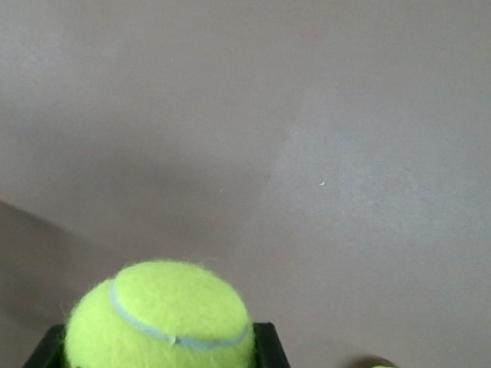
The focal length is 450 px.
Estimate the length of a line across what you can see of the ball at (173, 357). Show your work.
Actual size ≈ 5.5 cm
Edges: (65, 357), (256, 357)
Size in the image = 256 − 65 = 191 px
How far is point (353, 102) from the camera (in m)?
0.465
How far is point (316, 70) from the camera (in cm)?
47.0
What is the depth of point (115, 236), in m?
0.508
